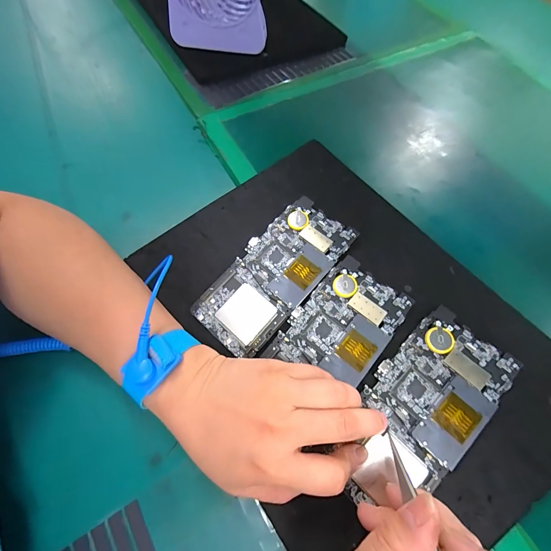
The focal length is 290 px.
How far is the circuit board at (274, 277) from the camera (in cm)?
26.7
